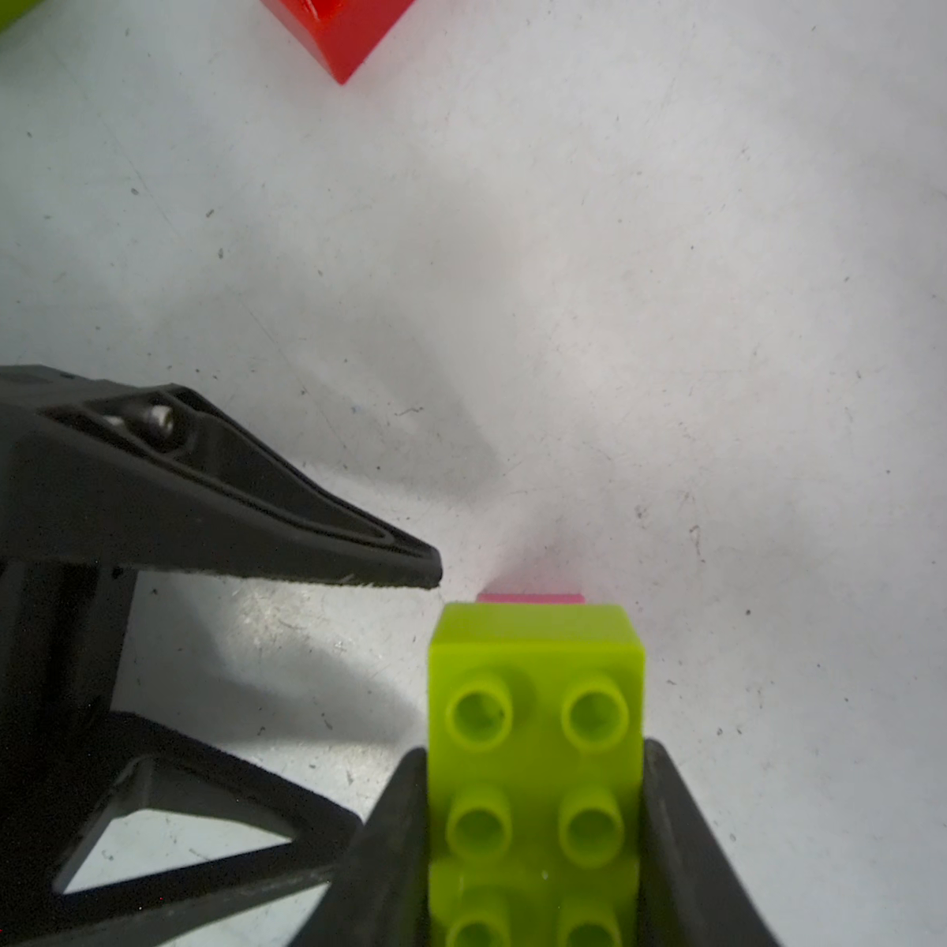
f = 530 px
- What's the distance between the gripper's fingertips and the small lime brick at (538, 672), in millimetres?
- 31 mm
